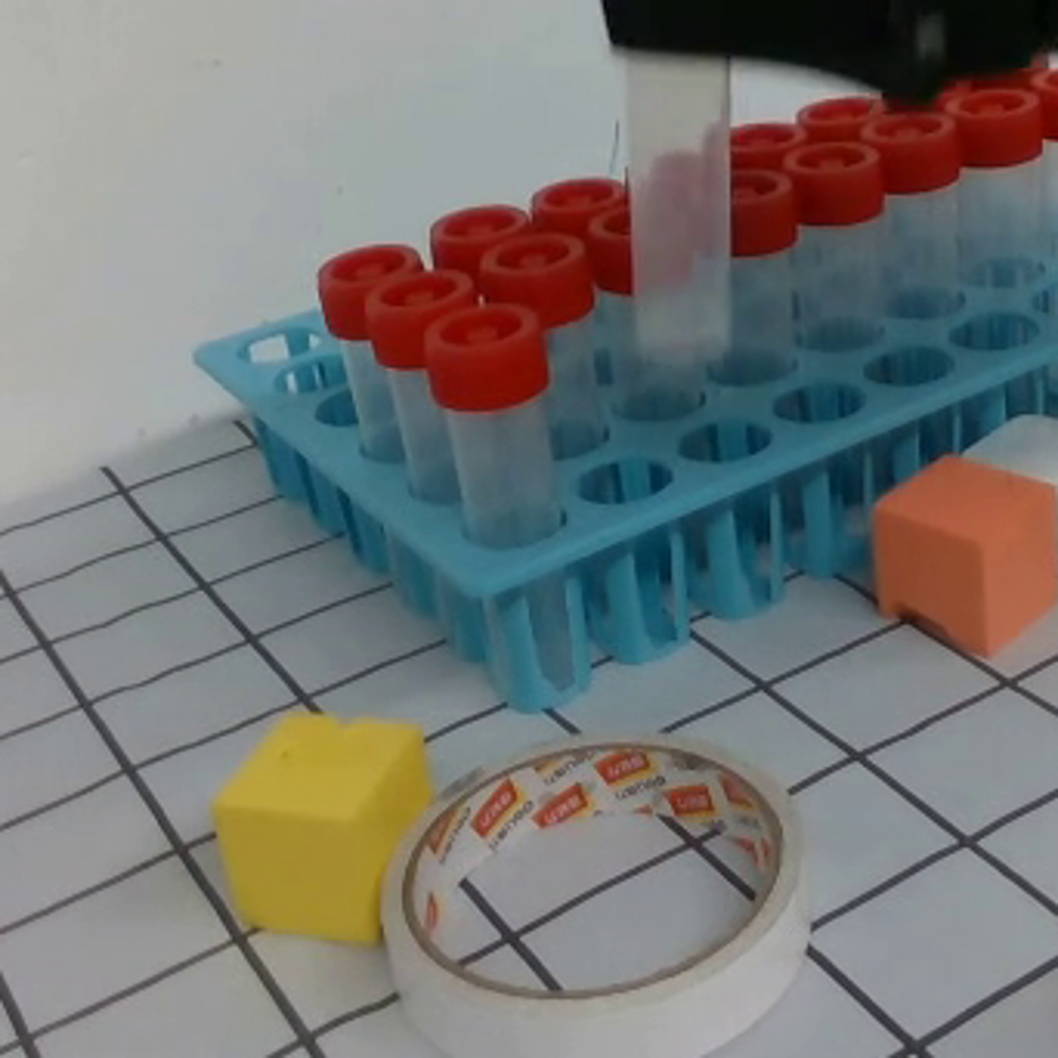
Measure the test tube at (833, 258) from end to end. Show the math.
Actual size ≈ 6.1 cm
Edges: (833, 143), (833, 348)
Size in the image = 348 − 143 = 205 px
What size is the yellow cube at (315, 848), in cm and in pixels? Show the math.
Actual size ≈ 4.7 cm
Edges: (304, 932), (334, 721)
Size in the image = √((334 − 304)² + (932 − 721)²) = 213 px
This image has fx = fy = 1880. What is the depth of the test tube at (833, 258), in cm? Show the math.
Distance = focal length × actual size ÷ size in the image = 1880 × 6.1 ÷ 205 = 55.9 cm
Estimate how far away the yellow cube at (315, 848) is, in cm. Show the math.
Distance = focal length × actual size ÷ size in the image = 1880 × 4.7 ÷ 213 = 41.5 cm
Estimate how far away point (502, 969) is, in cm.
40.7
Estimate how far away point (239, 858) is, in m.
0.423
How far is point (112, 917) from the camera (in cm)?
44.2
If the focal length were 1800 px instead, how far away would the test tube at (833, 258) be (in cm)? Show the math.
Distance = focal length × actual size ÷ size in the image = 1800 × 6.1 ÷ 205 = 53.6 cm
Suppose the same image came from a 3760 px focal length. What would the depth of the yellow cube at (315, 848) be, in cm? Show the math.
Distance = focal length × actual size ÷ size in the image = 3760 × 4.7 ÷ 213 = 83.0 cm
